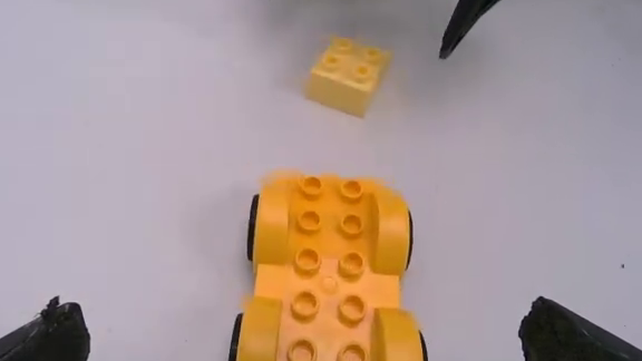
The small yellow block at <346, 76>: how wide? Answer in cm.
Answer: 3.3cm.
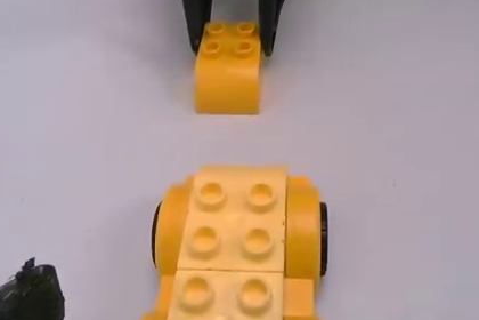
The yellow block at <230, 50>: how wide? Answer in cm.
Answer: 3.1cm.
